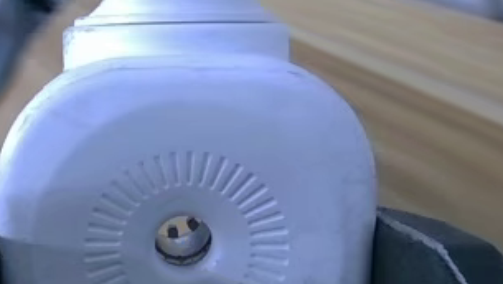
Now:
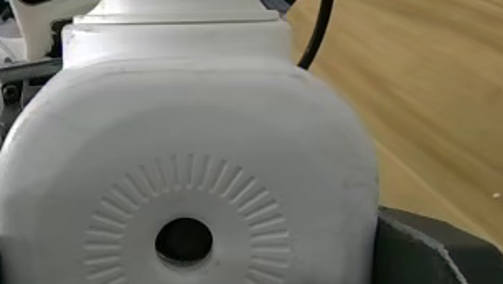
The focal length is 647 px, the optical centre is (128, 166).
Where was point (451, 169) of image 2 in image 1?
hidden
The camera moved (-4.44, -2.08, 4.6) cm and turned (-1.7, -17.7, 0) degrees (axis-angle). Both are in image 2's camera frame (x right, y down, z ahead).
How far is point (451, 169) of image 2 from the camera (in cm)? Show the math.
In image 1: hidden, so can't triangulate
Estimated depth ~ 42.8 cm
